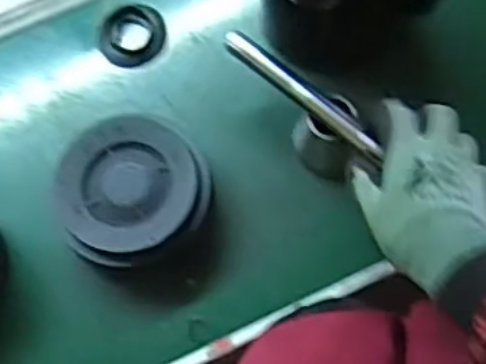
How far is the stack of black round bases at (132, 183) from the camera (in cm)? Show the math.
Opposite edges: (54, 192), (212, 192)
Physical size ≈ 12.9 cm
Size in the image = 212 − 54 = 158 px
Focal length ≈ 770 px
Distance from the camera = focal length × physical size / size in the image = 770 × 12.9 / 158 = 62.9 cm
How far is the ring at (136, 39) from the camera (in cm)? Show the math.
Opposite edges: (98, 37), (166, 36)
Physical size ≈ 6.0 cm
Size in the image = √((166 − 98)² + (37 − 36)²) = 68 px
Distance from the camera = focal length × physical size / size in the image = 770 × 6.0 / 68 = 67.9 cm
